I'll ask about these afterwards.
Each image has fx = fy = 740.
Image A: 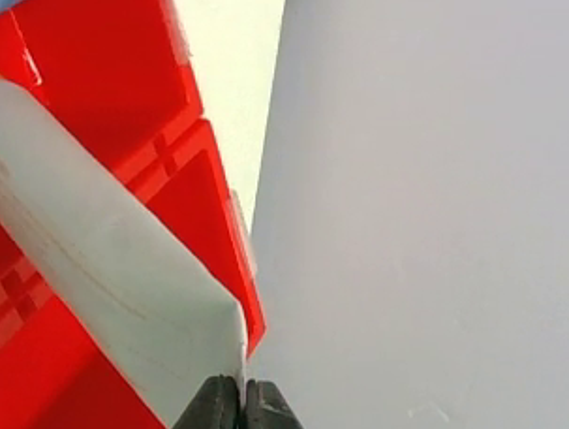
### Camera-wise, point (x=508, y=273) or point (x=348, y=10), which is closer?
Point (x=508, y=273).

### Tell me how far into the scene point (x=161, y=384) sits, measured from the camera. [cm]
15.4 cm.

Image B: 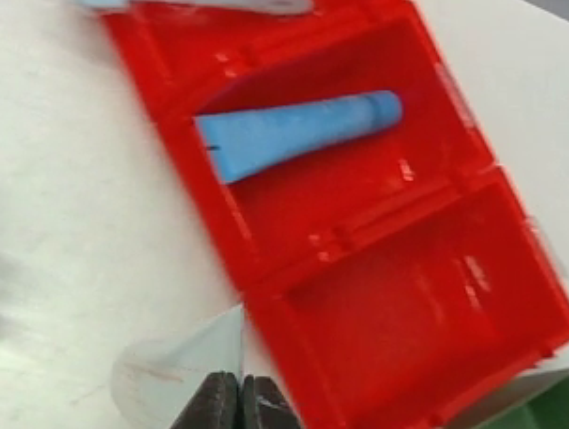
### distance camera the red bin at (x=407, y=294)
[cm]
51.6 cm.

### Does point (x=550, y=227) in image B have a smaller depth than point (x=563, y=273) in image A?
No.

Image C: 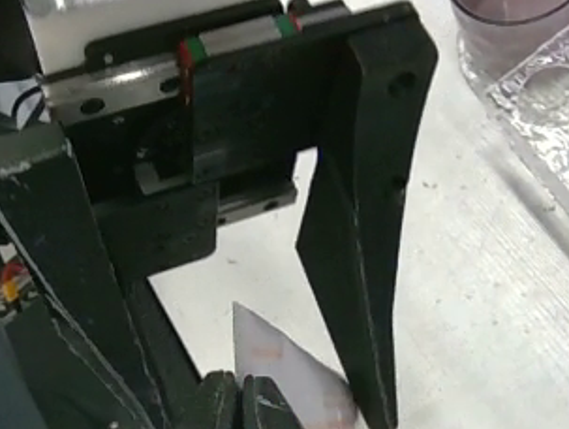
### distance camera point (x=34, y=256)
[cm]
17.5 cm.

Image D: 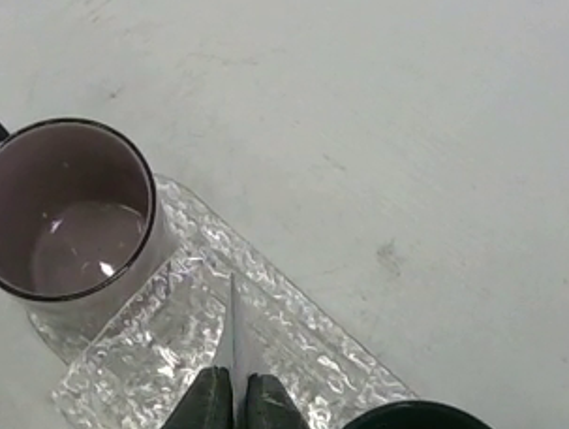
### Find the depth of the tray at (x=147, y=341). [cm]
39.2 cm.

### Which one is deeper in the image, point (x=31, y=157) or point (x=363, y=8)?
Point (x=363, y=8).

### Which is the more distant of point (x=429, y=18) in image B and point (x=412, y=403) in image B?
Point (x=429, y=18) in image B.

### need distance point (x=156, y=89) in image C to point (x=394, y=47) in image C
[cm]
5.8 cm.

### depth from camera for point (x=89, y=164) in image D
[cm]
37.6 cm.

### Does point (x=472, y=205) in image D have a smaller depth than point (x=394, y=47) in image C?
No.

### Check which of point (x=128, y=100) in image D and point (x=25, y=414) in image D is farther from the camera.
Point (x=128, y=100) in image D.

